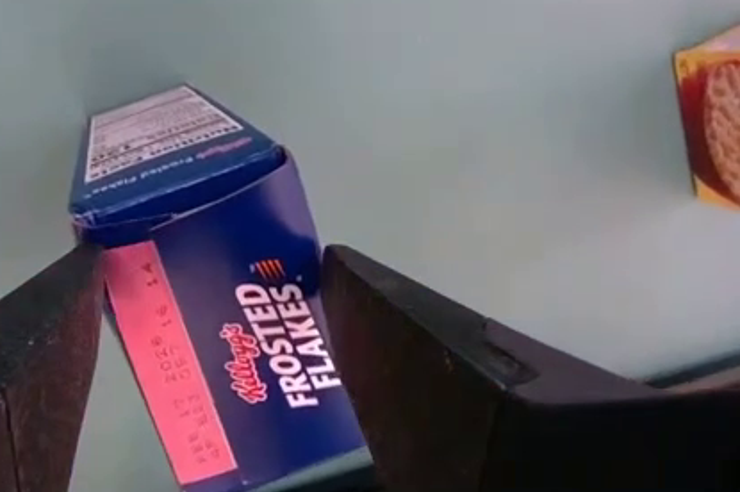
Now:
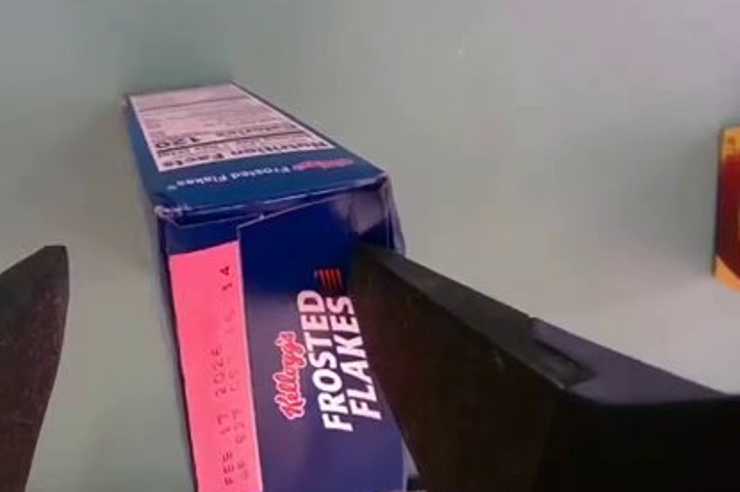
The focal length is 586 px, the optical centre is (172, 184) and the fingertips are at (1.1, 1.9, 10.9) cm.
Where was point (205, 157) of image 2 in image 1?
[127, 162]
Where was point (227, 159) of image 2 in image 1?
[145, 160]
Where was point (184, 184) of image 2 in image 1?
[99, 191]
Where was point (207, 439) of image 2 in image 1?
[169, 423]
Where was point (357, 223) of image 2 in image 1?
[280, 205]
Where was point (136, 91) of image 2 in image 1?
[99, 110]
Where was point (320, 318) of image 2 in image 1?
[266, 308]
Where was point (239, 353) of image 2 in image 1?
[182, 344]
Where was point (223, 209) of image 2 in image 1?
[130, 206]
